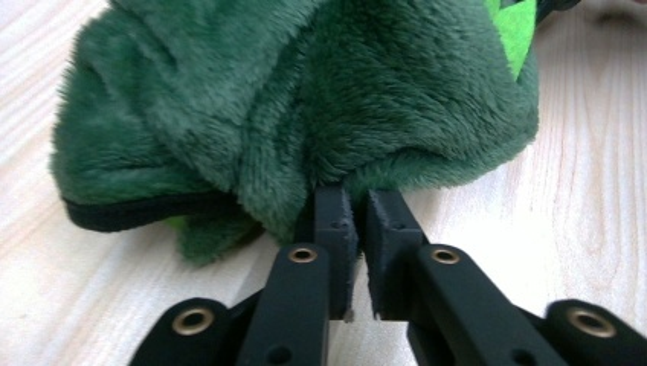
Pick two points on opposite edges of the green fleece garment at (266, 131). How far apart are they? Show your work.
Real span ≈ 12.2 cm
Edges: (55, 131), (534, 131)
Span in the image = 534 - 55 = 479 px
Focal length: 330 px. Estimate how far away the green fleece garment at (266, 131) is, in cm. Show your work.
Distance = focal length × real span / span in the image = 330 × 12.2 / 479 = 8.4 cm
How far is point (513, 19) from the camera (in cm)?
9.4
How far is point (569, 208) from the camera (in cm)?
13.2
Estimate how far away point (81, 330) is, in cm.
10.0
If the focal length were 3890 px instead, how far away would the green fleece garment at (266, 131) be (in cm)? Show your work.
Distance = focal length × real span / span in the image = 3890 × 12.2 / 479 = 99.1 cm
